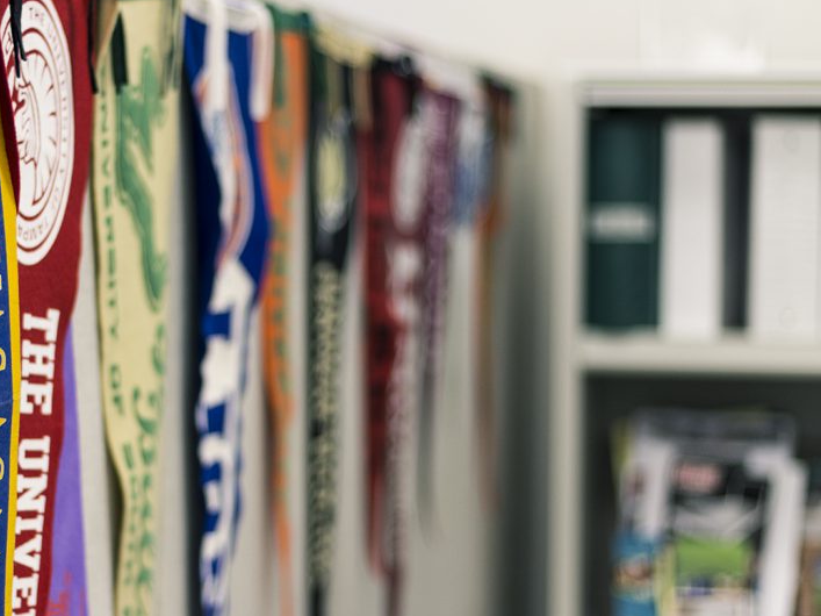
Where along the depth axis is the binder on shelf at pixel (692, 229), counting from the camera?
a: 602 cm
b: 283 cm
c: 1284 cm
Answer:
b
How long is the binder on shelf at pixel (692, 229) from one end to the other?
a: 21 cm
b: 31 cm
c: 14 cm
Answer:
b
At what distance from the camera does the college pennant at pixel (278, 277) appear?
a: 208 cm
b: 136 cm
c: 319 cm
Answer:
a
